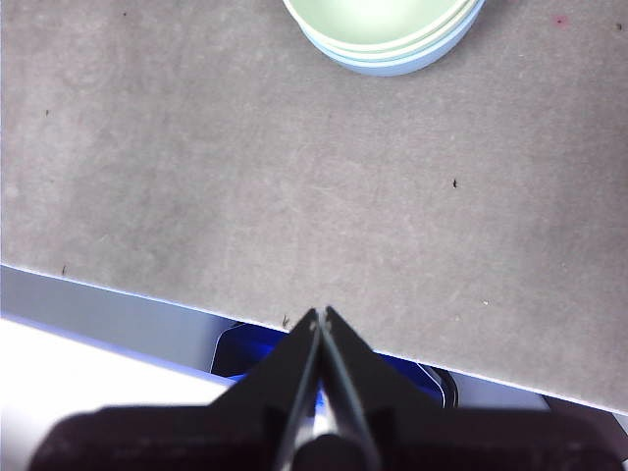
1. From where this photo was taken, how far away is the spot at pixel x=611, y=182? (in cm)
28.8 cm.
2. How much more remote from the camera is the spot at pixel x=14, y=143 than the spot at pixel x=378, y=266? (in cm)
11.3 cm.
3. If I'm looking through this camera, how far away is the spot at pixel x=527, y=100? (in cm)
30.9 cm.
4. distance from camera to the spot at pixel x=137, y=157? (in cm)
39.5 cm.
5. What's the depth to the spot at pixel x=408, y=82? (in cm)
33.4 cm.
